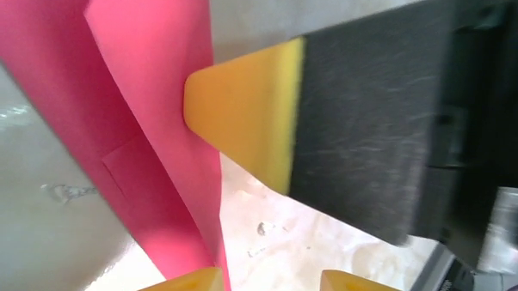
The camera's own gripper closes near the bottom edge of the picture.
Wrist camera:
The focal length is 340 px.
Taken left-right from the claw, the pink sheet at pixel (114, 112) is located 4.7 centimetres left.
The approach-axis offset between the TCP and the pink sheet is 2.6 centimetres.
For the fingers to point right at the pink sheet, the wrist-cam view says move up.
